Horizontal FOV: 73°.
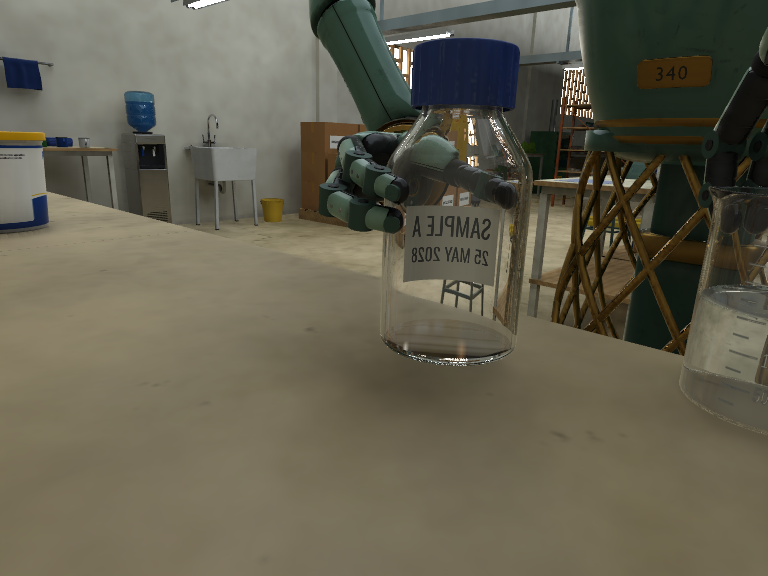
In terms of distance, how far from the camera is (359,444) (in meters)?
0.195

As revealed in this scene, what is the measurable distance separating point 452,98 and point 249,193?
6.572m

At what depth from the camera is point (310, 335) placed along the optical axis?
0.994 ft

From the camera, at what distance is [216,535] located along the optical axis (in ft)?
0.487

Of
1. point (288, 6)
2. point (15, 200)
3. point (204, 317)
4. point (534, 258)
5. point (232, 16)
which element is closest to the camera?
point (204, 317)

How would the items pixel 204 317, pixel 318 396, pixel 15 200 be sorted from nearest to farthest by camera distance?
pixel 318 396
pixel 204 317
pixel 15 200

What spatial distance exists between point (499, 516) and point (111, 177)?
5098 millimetres

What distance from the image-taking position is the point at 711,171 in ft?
0.825

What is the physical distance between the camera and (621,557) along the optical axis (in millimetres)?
145

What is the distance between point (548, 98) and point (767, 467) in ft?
42.093

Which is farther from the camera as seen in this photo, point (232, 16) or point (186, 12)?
point (232, 16)

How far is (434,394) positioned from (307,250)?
14.879 ft

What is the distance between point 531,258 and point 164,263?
175.41 inches

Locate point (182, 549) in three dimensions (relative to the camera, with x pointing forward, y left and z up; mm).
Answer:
(143, 56, -72)

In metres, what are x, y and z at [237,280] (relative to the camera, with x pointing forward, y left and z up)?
(0.416, 0.118, 0.006)

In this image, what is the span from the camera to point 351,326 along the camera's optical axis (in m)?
0.320

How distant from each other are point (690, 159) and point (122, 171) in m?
5.762

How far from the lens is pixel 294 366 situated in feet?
0.856

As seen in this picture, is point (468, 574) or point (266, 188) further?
point (266, 188)

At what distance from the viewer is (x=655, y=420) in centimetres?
21.9

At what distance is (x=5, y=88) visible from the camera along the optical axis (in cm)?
446.6

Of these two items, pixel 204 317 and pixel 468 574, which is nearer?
pixel 468 574

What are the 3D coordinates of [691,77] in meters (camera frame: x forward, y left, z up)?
(0.447, -0.267, 0.182)
